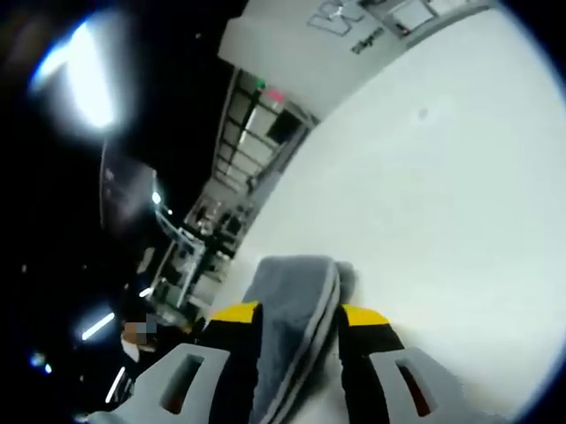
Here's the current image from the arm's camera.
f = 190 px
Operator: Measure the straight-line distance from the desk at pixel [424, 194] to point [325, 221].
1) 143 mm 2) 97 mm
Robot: 1
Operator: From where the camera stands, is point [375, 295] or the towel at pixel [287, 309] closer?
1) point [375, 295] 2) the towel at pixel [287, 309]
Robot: 1
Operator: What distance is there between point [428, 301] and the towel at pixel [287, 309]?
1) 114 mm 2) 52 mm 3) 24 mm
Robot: 1
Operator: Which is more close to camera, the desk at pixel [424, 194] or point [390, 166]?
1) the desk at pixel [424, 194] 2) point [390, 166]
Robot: 1
